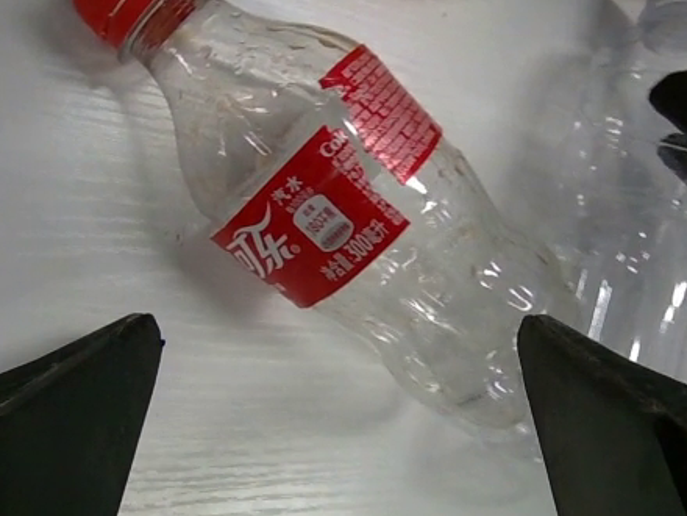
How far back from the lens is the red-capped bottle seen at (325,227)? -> 14.0 cm
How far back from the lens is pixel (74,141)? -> 15.8 cm
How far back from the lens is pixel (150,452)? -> 17.1 cm
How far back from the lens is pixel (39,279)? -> 15.5 cm
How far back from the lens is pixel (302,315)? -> 19.3 cm
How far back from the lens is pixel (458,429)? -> 22.7 cm
